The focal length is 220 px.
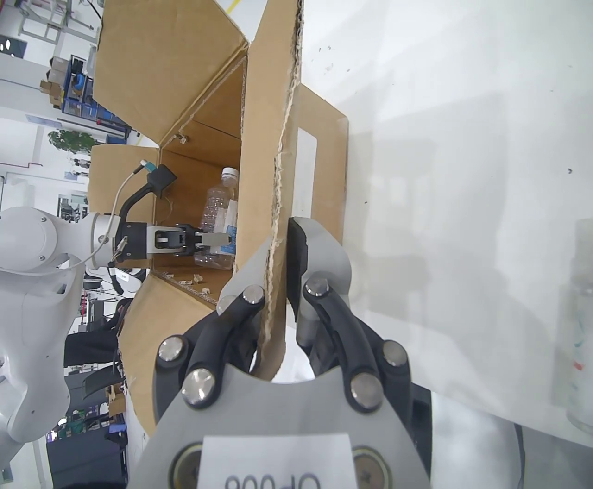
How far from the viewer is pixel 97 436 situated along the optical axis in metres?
4.045

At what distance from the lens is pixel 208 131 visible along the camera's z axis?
1.088 ft

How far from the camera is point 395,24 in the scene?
0.244 m

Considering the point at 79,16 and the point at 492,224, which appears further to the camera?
the point at 79,16

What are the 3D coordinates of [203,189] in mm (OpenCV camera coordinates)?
(-178, -101, 462)

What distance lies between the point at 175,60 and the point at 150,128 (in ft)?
0.513

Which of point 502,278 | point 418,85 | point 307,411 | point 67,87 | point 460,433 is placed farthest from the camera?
point 67,87

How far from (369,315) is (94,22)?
6691mm

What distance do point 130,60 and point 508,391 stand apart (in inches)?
19.28

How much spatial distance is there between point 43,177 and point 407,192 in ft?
25.790

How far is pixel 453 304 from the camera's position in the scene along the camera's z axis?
7.88 inches

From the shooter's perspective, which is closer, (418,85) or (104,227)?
(418,85)

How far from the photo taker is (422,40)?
0.223 m

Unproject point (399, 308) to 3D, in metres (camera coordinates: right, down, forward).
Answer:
(0.120, 0.076, 0.237)

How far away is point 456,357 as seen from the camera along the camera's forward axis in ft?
0.642

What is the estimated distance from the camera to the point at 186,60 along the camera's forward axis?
22.5 centimetres

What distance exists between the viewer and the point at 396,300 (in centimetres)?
23.9

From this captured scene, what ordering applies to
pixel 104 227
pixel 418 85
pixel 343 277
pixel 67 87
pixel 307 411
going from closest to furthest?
pixel 307 411, pixel 343 277, pixel 418 85, pixel 104 227, pixel 67 87

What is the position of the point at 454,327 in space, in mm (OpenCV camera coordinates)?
(155, 83, 199)

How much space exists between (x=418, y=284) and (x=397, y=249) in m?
0.041

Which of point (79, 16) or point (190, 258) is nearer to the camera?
point (190, 258)

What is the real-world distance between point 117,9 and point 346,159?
28.4 cm

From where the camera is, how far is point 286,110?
0.367 feet
